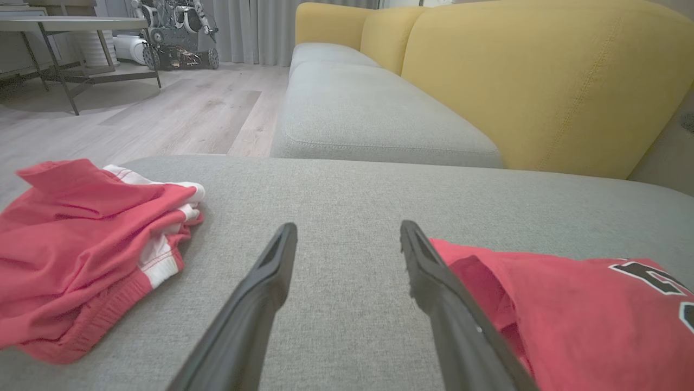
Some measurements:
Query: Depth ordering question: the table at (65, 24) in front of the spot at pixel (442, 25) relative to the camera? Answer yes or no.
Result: no
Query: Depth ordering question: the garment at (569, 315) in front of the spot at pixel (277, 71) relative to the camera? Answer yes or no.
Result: yes
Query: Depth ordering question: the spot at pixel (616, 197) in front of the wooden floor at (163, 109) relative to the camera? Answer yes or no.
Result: yes
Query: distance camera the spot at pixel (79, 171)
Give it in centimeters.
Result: 18 cm
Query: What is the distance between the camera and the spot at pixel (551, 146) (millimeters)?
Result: 590 mm
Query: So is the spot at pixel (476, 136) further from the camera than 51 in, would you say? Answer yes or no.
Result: no
